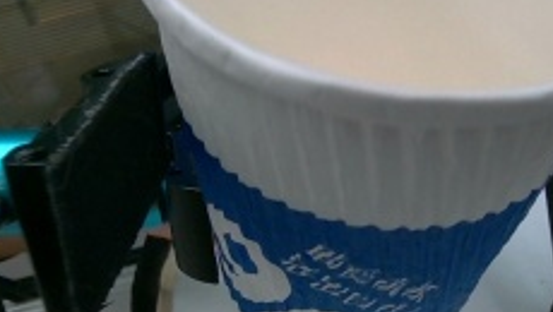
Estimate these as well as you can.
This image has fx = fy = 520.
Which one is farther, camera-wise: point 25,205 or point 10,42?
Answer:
Point 10,42.
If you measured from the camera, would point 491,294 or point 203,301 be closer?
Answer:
Point 491,294.
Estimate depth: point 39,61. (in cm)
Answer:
139.5 centimeters.
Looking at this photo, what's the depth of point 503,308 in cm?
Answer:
28.9 centimeters.
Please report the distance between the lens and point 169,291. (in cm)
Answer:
38.9 centimeters.
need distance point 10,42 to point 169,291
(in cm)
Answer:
121.2 centimeters.
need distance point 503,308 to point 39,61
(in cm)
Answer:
137.2 centimeters.
